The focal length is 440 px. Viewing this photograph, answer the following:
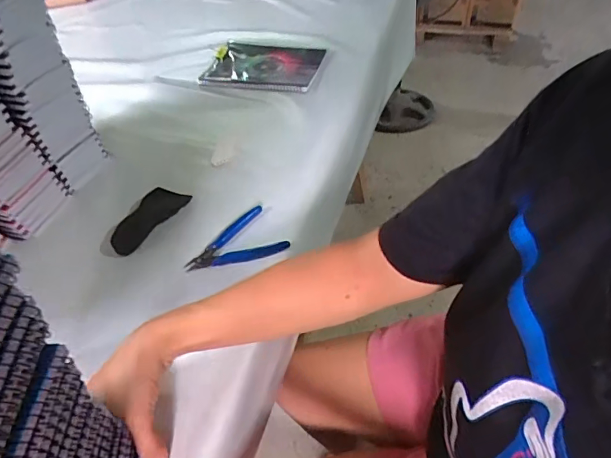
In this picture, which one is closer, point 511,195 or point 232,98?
point 511,195

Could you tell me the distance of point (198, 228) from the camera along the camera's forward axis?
64.8 centimetres

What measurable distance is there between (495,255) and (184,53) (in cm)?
81.0

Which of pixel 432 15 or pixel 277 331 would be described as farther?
pixel 432 15

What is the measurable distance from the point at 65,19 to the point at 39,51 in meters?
0.62

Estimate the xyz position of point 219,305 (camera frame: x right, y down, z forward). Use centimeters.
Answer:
(-7.3, 6.5, 37.1)

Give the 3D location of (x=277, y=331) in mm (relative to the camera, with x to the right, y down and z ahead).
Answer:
(-25, 90, 382)

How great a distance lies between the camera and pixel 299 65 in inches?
31.67

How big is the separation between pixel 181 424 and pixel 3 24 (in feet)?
1.47

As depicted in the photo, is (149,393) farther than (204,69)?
No

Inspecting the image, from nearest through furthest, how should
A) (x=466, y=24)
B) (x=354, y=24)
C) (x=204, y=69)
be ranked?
(x=204, y=69) → (x=354, y=24) → (x=466, y=24)

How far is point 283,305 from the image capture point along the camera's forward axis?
374 millimetres

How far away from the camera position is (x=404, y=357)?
572 millimetres

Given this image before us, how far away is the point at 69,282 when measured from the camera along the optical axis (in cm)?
60.9

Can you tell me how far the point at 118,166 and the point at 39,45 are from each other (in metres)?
0.19

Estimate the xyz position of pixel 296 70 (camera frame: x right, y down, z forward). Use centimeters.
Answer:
(-1.6, -29.0, 80.1)

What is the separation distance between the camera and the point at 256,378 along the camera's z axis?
0.45 m

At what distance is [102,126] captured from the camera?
68.9 cm

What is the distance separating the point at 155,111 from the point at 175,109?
0.137ft

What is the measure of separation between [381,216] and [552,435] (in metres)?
1.50

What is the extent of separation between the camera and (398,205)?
5.712 ft

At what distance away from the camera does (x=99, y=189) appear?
638 mm

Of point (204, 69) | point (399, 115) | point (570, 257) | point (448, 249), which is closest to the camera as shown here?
point (570, 257)
